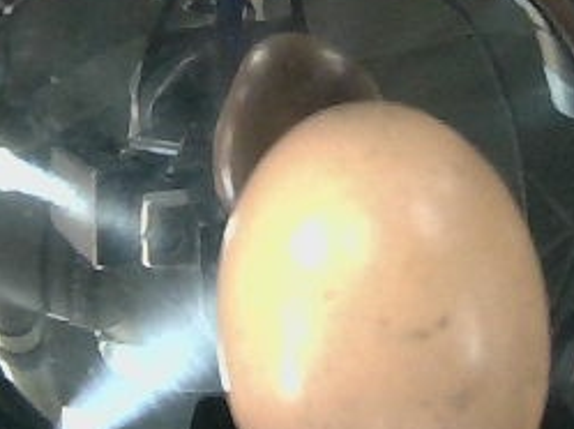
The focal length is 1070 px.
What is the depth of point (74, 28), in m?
0.188
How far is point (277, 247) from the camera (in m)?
0.137
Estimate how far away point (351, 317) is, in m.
0.127
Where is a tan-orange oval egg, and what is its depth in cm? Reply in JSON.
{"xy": [386, 347], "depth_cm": 12.7}
